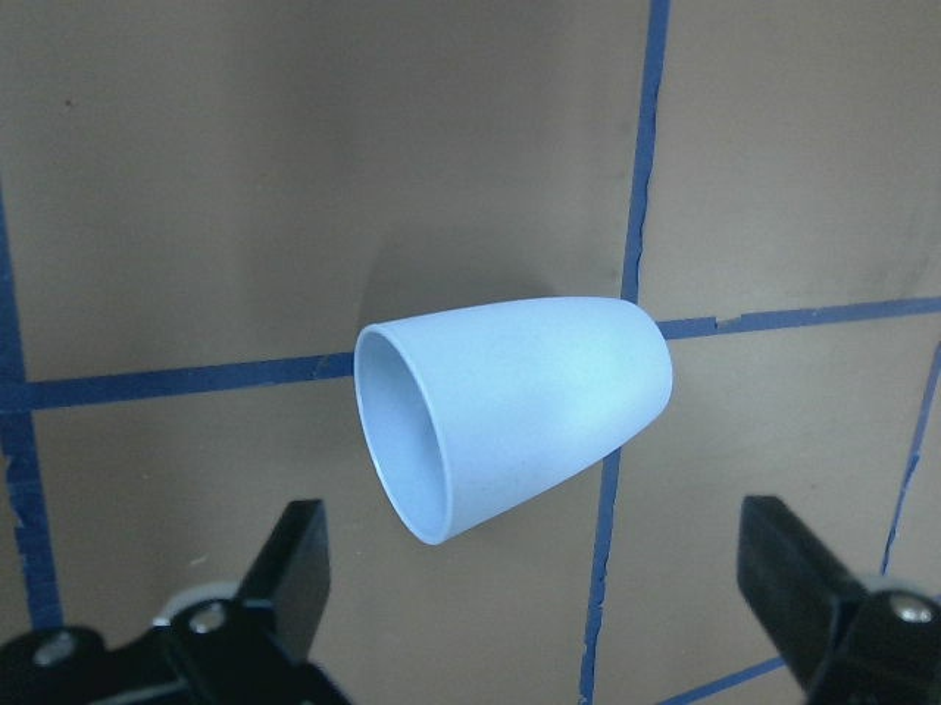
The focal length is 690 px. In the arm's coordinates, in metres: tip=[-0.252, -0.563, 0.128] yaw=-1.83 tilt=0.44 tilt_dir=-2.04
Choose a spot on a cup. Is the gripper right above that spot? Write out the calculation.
Cup: pixel (488, 403)
Where the gripper would land: (449, 432)
Offset right in the image ≈ 0.015 m
Offset up in the image ≈ 0.005 m
Image right, in the arm's axes = (cos(yaw), sin(yaw)) = (cos(-1.83), sin(-1.83)) = (-0.256, -0.967)
Image up, in the arm's axes = (-sin(yaw), cos(yaw)) = (0.967, -0.256)
Move = offset right × image right + offset up × image up = 0.015 × (-0.256, -0.967) + 0.005 × (0.967, -0.256) = (0.001, -0.016) m
Target = tip + move = (-0.252, -0.563) + (0.001, -0.016) = (-0.251, -0.579) m
Distance to move = √(0.001² + (-0.016)²) = 0.016 m
Lined up (within 0.02 m)? 0.016 < 0.02, so yes
